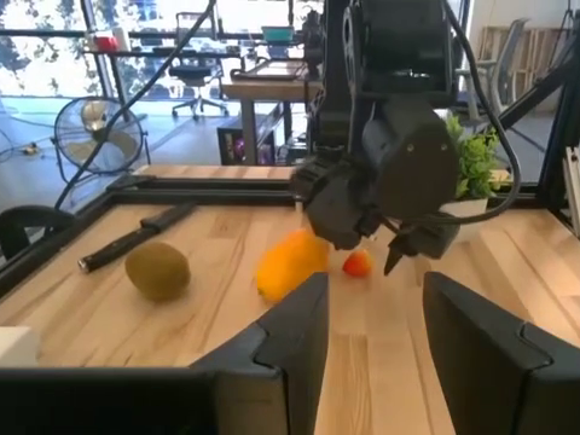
To slide the fruit seen at (294, 259) horizontally in the image until it touches the kiwi seen at (155, 264), which way does the fruit seen at (294, 259) move, left or right?
(A) right
(B) left
(B)
When shrinking the frame from the left edge only, which survives the crop longest, the kiwi seen at (155, 264) or the fruit seen at (294, 259)?
(A) the fruit
(B) the kiwi
(A)
